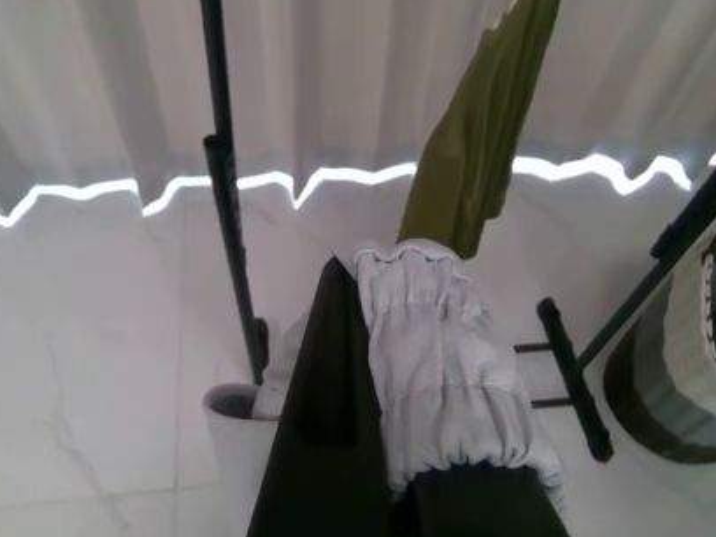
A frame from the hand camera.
How far away does pixel <67, 334> sit from the point where this was shot?
Options: 0.3 metres | 1.3 metres | 0.6 metres | 0.2 metres
1.3 metres
How far does pixel <276, 269> lie from the point of view of this shot?
Options: 1.4 metres | 0.9 metres
1.4 metres
Does pixel <88, 214> lie beyond 0.8 metres of the camera?
Options: Yes | No
Yes
Find the distance between pixel <53, 218> and the camera.
Options: 1.5 metres | 0.7 metres
1.5 metres
